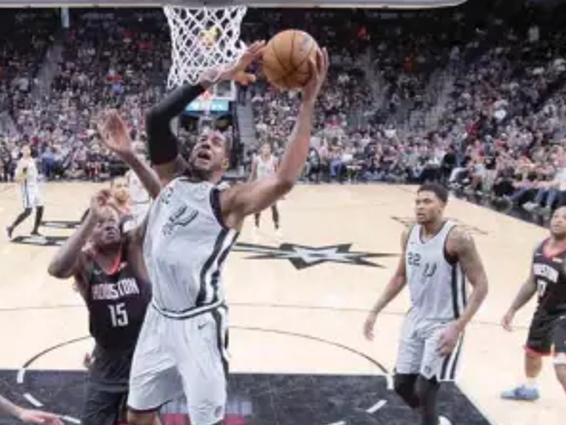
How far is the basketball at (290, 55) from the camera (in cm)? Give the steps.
Endpoints: (290, 29), (290, 89)
True size ≈ 29.1 cm
Size in pixels = 89 - 29 = 60 px
Focal length ≈ 780 px
Distance = focal length * true size / size in pixels = 780 * 29.1 / 60 = 378.3 cm
